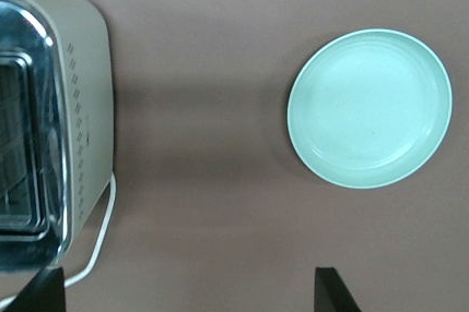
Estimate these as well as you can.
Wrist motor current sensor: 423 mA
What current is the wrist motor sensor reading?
423 mA
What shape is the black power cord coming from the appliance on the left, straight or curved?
Curved, but it's white, not black
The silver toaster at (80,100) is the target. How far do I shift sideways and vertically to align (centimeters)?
left by 11.7 / up by 5.6
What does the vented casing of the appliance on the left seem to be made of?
Painted metal
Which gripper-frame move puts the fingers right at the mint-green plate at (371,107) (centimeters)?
right by 19.9 / up by 4.1 / forward by 36.7
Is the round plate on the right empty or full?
Empty
